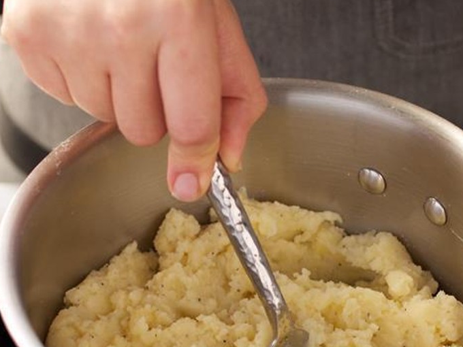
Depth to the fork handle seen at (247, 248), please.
630 millimetres
